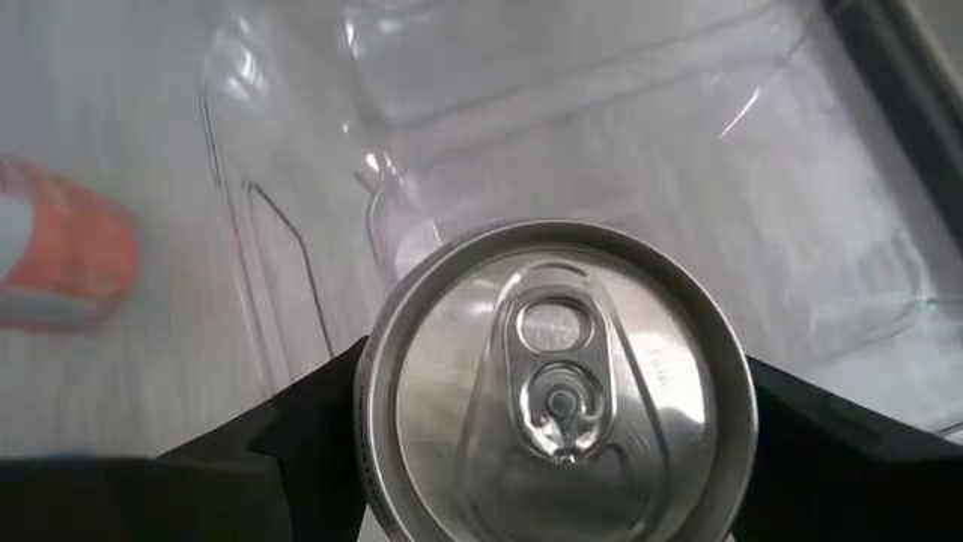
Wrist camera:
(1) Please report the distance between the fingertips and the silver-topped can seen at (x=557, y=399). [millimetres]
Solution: That's about 36 mm.
